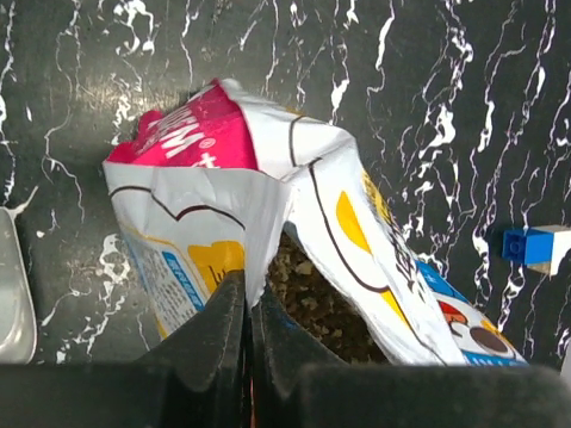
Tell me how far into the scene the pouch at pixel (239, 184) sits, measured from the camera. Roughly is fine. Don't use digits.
sixteen centimetres
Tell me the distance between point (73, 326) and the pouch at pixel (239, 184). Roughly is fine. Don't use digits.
thirty centimetres
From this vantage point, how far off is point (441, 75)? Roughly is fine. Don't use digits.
forty-eight centimetres
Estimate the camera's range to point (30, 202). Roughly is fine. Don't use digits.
thirty-six centimetres
